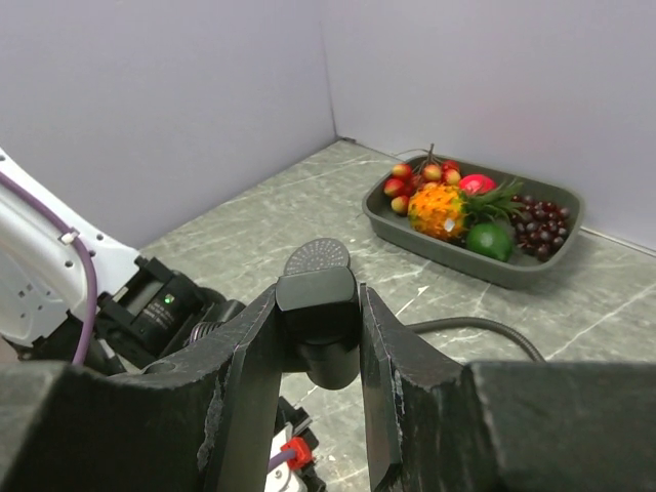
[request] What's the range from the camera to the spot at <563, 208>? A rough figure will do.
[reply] The depth is 0.70 m.
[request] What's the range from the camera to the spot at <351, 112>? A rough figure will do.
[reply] The depth is 1.05 m.
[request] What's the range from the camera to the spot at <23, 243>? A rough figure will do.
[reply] The depth is 0.31 m.
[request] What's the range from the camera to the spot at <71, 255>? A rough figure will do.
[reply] The depth is 0.33 m.
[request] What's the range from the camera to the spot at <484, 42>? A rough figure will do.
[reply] The depth is 0.70 m.
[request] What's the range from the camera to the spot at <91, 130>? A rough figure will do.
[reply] The depth is 0.72 m.
